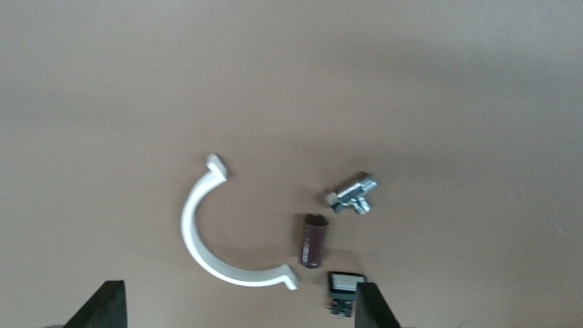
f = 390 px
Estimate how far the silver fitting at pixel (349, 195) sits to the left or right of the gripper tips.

right 10.8 cm

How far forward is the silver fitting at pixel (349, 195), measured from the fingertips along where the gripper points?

about 28.6 cm

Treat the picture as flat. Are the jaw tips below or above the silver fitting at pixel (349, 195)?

below

